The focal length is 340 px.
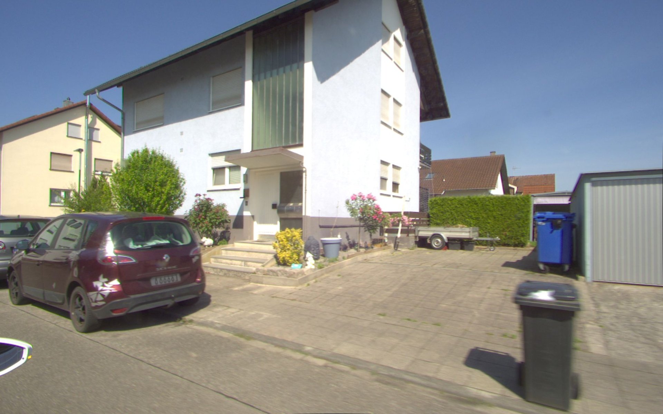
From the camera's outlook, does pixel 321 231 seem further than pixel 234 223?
No

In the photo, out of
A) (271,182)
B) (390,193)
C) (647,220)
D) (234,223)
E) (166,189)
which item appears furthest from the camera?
(390,193)

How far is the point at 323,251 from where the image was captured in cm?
1004

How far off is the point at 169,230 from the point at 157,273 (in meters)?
1.19

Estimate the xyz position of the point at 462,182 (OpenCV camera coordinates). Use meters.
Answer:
(10.83, -2.46, 28.12)

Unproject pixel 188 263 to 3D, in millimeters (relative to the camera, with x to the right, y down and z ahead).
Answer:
(-2258, 756, 5337)

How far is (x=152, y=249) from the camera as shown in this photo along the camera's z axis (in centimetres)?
490

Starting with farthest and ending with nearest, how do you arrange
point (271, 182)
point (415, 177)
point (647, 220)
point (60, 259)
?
point (415, 177) > point (271, 182) > point (647, 220) > point (60, 259)

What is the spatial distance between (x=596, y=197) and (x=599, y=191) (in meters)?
0.12

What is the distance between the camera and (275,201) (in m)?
10.7

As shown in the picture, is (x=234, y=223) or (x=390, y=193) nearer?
(x=234, y=223)

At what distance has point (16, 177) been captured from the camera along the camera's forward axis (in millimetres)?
25102

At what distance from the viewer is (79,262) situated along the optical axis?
4.62 m

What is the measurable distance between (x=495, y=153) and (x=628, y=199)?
2744 cm

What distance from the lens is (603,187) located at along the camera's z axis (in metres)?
6.51

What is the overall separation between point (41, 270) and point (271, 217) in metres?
6.14

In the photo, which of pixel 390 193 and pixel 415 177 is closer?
pixel 390 193

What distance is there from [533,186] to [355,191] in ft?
146

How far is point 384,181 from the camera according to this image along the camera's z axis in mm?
14227

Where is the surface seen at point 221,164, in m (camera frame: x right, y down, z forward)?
(-4.08, -1.74, 12.48)

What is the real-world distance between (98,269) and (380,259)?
707 cm

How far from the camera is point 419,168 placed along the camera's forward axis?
17.2 meters

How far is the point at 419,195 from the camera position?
17400 mm
